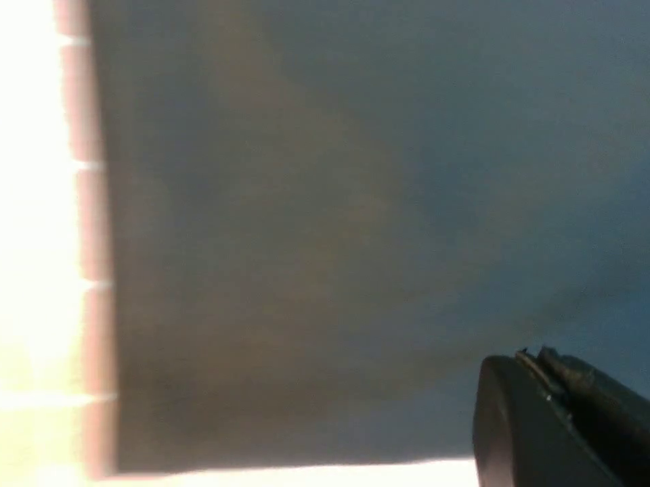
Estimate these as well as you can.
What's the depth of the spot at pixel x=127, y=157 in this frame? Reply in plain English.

The spot at pixel x=127, y=157 sits about 20.7 cm away.

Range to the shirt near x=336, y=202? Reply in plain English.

Roughly 22.8 cm from the viewpoint.

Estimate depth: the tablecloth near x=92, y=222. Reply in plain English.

The tablecloth near x=92, y=222 sits about 20.6 cm away.

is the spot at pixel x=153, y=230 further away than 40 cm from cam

no

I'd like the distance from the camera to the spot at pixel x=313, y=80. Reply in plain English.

About 22.4 cm.

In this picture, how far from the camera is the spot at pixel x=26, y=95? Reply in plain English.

The spot at pixel x=26, y=95 sits about 19.6 cm away.

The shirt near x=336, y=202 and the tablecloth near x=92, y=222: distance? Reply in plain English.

Around 8.7 cm.

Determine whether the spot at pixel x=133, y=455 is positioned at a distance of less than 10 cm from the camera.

no

